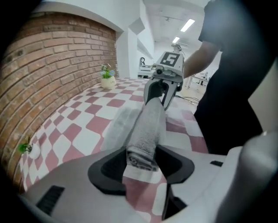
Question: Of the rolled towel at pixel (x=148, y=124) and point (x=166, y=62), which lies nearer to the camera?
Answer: The rolled towel at pixel (x=148, y=124) is closest.

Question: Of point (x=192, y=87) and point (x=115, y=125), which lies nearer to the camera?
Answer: Point (x=115, y=125) is closest.

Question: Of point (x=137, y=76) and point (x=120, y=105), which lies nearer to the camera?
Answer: Point (x=120, y=105) is closest.

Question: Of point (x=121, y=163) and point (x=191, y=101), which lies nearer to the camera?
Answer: Point (x=121, y=163) is closest.

